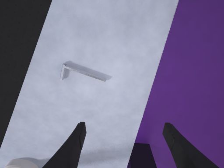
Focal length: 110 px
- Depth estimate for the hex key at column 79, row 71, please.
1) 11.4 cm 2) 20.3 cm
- 2
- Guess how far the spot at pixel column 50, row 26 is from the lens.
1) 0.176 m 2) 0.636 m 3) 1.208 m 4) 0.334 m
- 1
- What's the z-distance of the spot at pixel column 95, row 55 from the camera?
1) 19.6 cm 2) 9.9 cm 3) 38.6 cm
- 1
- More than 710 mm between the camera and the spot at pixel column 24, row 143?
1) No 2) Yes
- 1
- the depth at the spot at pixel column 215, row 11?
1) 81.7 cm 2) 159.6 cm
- 1
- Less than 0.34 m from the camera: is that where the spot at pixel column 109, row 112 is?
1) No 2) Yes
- 2
